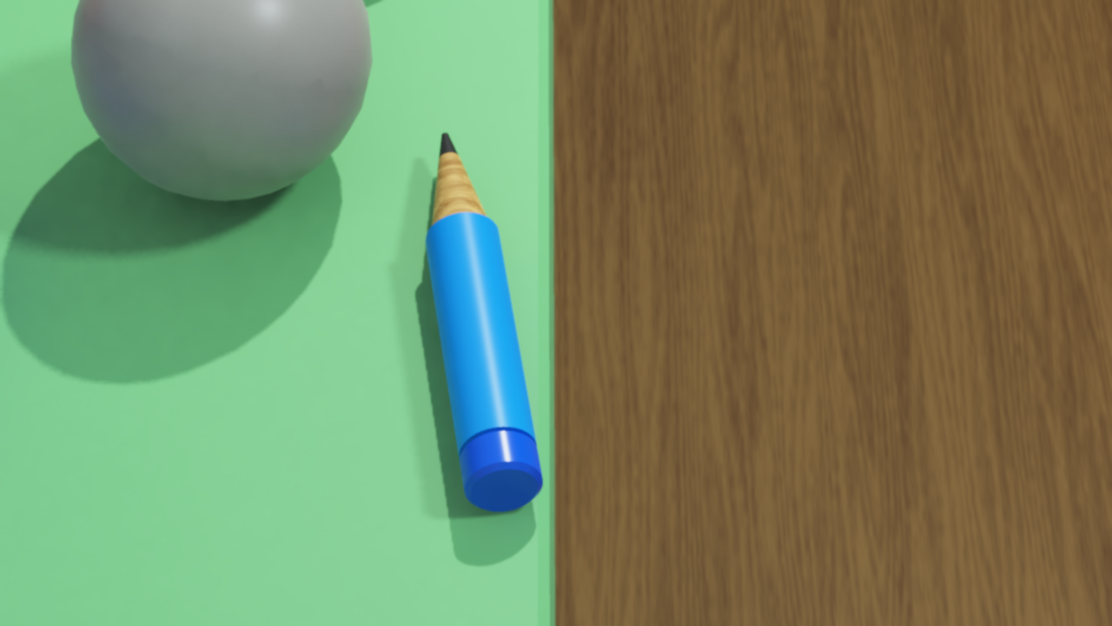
Input: Estimate depth: the point at 96,47.
Output: 58.7 centimeters
Input: How far does the camera sit from the marker at 479,345?
Output: 57.4 centimeters
Input: How far from the camera would you say the point at 708,136 is?
Output: 148.8 centimeters
